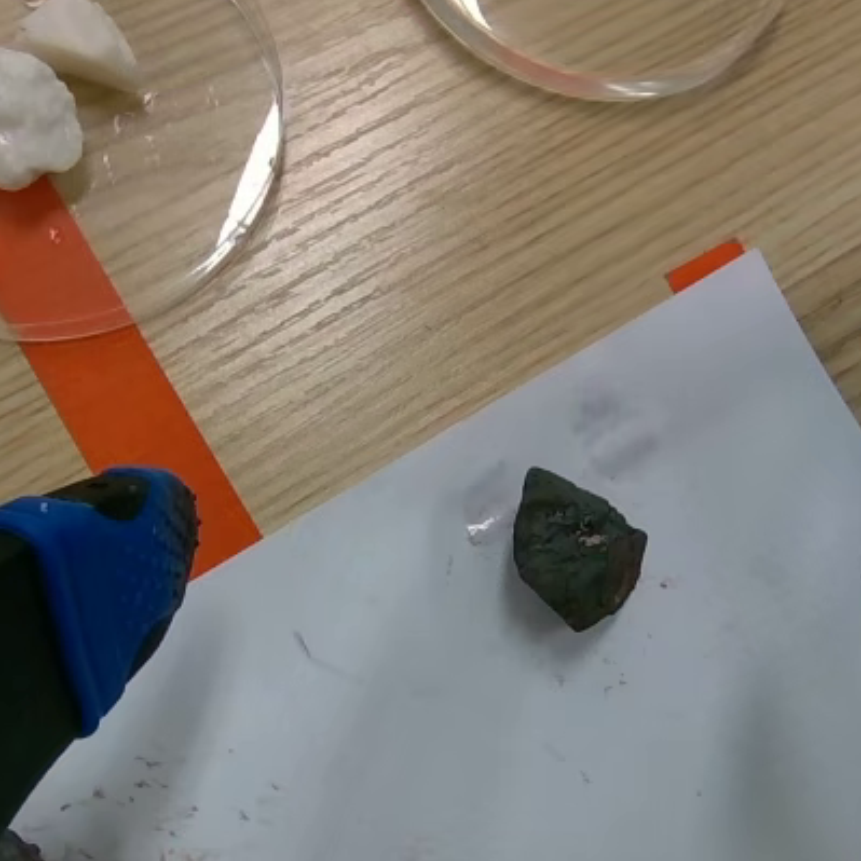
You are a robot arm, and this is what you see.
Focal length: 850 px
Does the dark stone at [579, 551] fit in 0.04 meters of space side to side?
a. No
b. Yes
b

